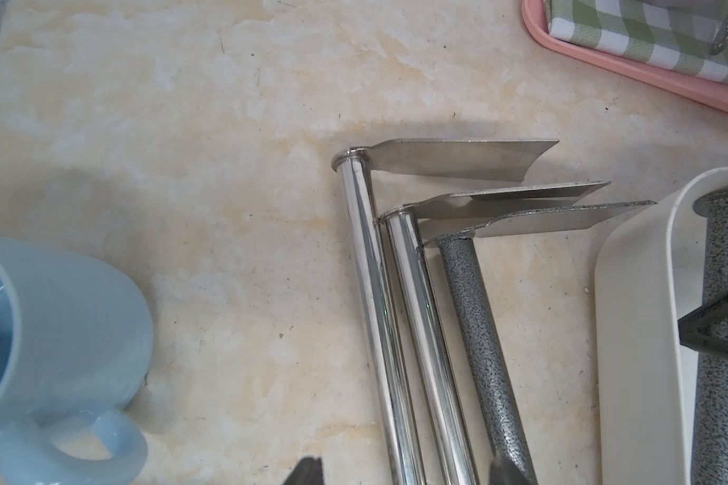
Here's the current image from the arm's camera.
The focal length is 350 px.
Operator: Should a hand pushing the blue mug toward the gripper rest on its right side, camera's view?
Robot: no
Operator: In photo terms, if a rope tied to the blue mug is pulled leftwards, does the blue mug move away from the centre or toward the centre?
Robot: away from the centre
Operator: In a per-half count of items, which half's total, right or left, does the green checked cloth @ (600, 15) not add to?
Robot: left
